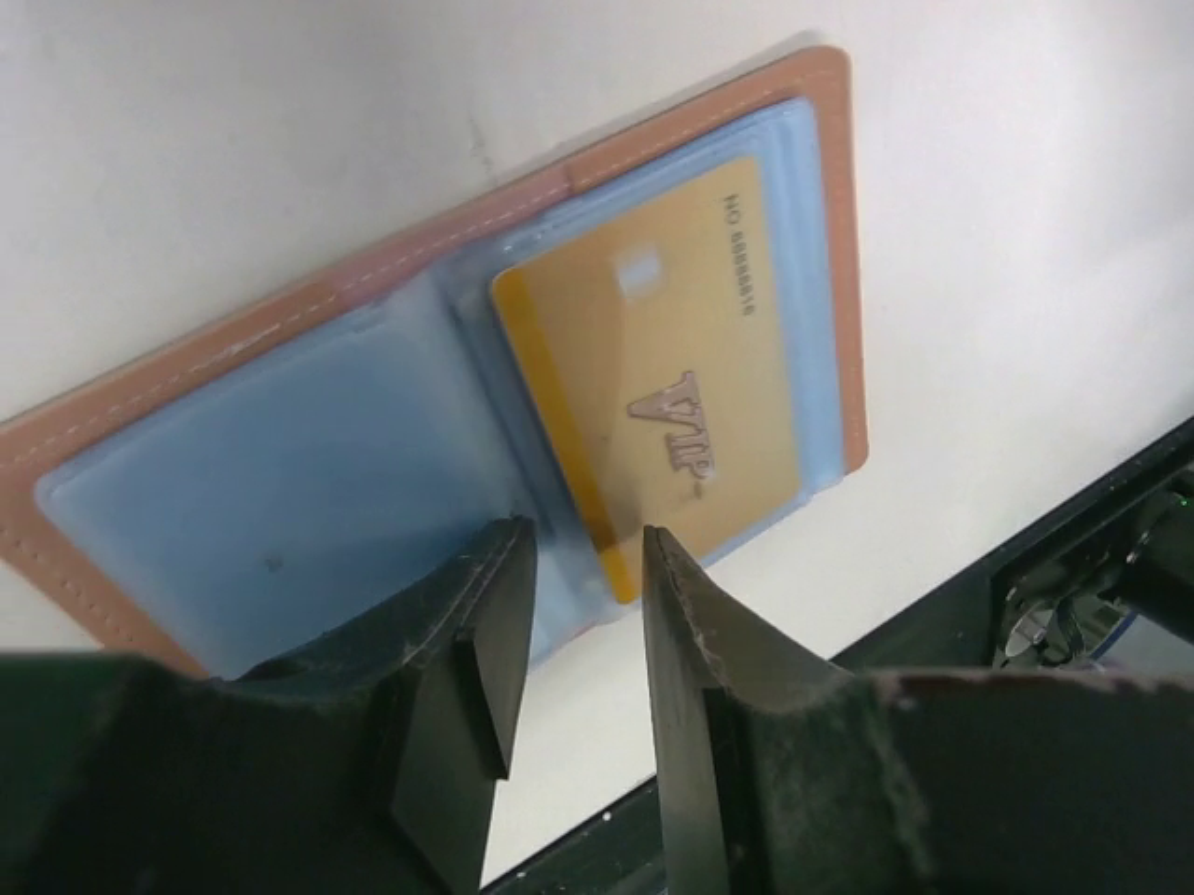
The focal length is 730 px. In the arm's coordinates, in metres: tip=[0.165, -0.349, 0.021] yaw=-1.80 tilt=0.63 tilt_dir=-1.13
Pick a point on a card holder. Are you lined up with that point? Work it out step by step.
Card holder: at (217, 511)
Where the gripper would land if lowered vertically: (580, 531)
Error right in the image ≈ -0.062 m
Error up in the image ≈ 0.025 m
Image right, in the arm's axes = (cos(yaw), sin(yaw)) = (cos(-1.80), sin(-1.80)) = (-0.227, -0.974)
Image up, in the arm's axes = (-sin(yaw), cos(yaw)) = (0.974, -0.227)
Move = error right × image right + error up × image up = -0.062 × (-0.227, -0.974) + 0.025 × (0.974, -0.227) = (0.038, 0.055) m
New position = tip + move = (0.165, -0.349) + (0.038, 0.055) = (0.203, -0.294) m
Distance to move = √(0.038² + 0.055²) = 0.067 m
Lined up (within 0.02 m)? 0.067 ≥ 0.02, so no
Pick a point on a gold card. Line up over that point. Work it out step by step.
Gold card: at (644, 330)
Where the gripper would land if lowered vertically: (580, 531)
Error right in the image ≈ 0.013 m
Error up in the image ≈ 0.042 m
Image right, in the arm's axes = (cos(yaw), sin(yaw)) = (cos(-1.80), sin(-1.80)) = (-0.227, -0.974)
Image up, in the arm's axes = (-sin(yaw), cos(yaw)) = (0.974, -0.227)
Move = error right × image right + error up × image up = 0.013 × (-0.227, -0.974) + 0.042 × (0.974, -0.227) = (0.038, -0.022) m
New position = tip + move = (0.165, -0.349) + (0.038, -0.022) = (0.203, -0.371) m
Distance to move = √(0.038² + (-0.022)²) = 0.044 m
Lined up before moving (within 0.02 m)? 0.044 ≥ 0.02, so no
